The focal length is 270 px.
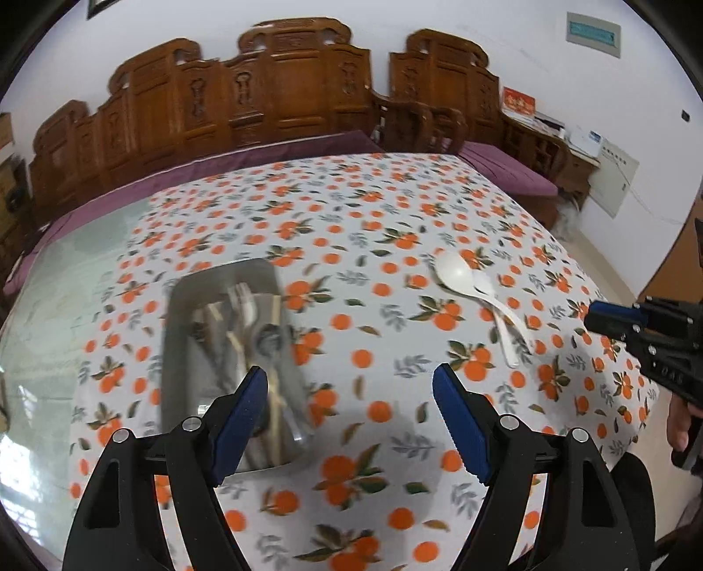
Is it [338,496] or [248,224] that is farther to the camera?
[248,224]

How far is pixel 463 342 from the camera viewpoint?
10.94 inches

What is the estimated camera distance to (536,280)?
13.76 inches

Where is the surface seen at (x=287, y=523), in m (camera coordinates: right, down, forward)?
(-0.051, 0.181, 0.158)

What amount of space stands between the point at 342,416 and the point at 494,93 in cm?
178.1

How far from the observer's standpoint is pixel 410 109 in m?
0.712

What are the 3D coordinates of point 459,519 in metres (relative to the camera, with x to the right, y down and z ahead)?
(0.092, 0.188, 0.158)

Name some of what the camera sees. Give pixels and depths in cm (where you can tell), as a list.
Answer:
- metal tray (185,299): 26.3 cm
- tablecloth (374,211): 44.0 cm
- glass-topped table (66,272)

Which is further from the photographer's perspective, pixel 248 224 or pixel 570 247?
pixel 570 247

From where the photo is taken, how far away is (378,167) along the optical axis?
57.9cm

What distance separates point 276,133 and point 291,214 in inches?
35.24

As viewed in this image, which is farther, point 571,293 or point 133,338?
point 571,293

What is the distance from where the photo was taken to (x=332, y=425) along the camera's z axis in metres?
0.219

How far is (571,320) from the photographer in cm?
30.0

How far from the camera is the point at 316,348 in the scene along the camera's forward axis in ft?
0.887

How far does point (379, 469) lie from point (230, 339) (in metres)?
0.197

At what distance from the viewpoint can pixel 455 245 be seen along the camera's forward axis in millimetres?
389

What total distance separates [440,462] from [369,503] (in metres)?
0.070
